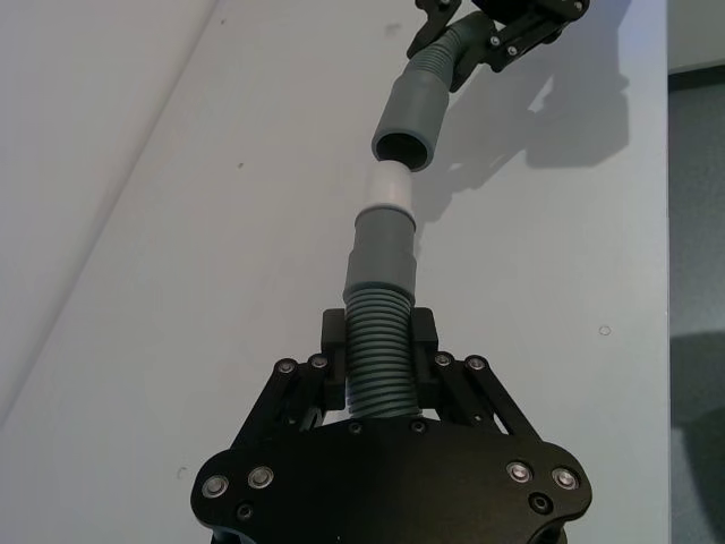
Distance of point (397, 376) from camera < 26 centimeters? Yep.
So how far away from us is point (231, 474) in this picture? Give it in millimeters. 100 millimeters.
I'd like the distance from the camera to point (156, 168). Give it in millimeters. 403 millimeters.
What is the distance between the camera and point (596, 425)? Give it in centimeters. 19.0 centimeters.
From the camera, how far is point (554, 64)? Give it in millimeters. 281 millimeters.
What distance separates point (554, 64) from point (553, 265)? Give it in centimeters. 14.2 centimeters.
